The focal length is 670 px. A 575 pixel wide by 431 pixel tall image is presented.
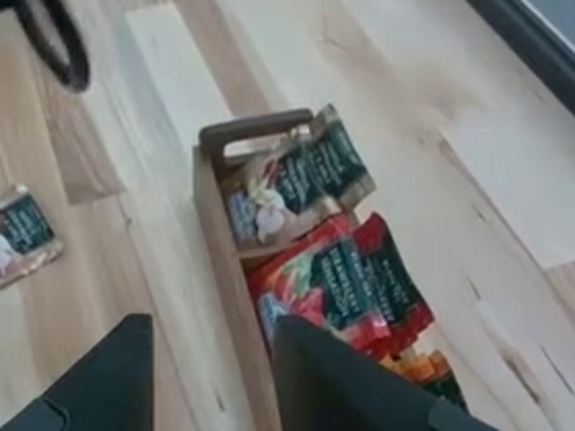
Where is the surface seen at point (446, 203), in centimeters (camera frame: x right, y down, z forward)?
(9.9, -0.8, 46.4)

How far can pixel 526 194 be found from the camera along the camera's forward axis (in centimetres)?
47.5

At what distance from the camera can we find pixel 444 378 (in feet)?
1.036

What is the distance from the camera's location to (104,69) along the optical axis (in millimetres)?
510

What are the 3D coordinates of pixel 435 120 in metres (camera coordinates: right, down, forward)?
(0.102, -0.067, 0.507)

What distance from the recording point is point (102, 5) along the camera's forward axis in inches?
21.86

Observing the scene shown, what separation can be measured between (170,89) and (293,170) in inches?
6.13

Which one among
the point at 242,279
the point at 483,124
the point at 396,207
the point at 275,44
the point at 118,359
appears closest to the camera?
the point at 118,359

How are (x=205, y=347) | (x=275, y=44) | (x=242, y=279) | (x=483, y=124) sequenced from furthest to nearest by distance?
(x=275, y=44) → (x=483, y=124) → (x=205, y=347) → (x=242, y=279)

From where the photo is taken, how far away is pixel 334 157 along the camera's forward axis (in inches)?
15.43

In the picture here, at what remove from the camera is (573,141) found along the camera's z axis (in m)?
0.507

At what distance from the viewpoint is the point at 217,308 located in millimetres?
400

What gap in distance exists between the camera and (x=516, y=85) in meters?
0.535

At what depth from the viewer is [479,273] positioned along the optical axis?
1.428 ft

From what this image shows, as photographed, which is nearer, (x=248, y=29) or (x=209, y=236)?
(x=209, y=236)

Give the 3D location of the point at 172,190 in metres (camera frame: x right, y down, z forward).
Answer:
(-0.079, -0.017, 0.448)

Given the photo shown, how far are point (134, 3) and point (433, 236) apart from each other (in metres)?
0.313

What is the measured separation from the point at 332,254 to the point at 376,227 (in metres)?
0.029

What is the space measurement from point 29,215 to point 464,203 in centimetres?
28.4

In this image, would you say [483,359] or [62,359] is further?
[483,359]

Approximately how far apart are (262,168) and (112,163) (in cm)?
11.7

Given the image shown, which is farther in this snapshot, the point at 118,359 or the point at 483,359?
the point at 483,359

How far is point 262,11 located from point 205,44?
0.205 feet
